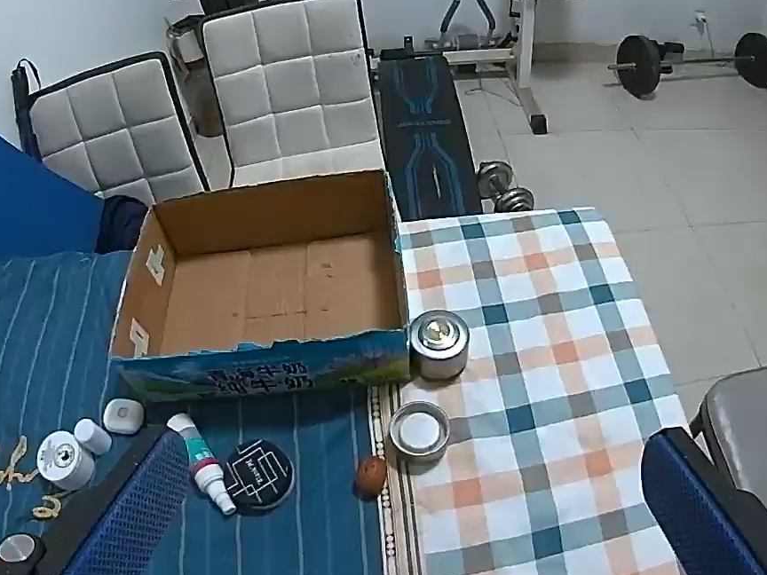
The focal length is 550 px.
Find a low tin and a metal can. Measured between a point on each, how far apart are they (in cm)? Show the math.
Low tin: at (420, 430), depth ~ 57.4 cm
Metal can: at (438, 346), depth ~ 60.9 cm
Difference in the image plane ~ 9.0 cm
Depth difference = 60.9 - 57.4 = 3.5 cm
Straight-line distance = sqrt(difference in the image plane**2 + depth difference**2) = sqrt(9.0**2 + 3.5**2) = 9.7 cm
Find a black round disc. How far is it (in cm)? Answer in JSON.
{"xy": [260, 476], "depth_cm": 53.6}
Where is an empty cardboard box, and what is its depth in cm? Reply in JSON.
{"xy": [125, 311], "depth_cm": 59.2}
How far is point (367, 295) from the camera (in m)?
0.708
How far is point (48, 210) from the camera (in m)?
0.991
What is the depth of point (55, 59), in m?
1.148
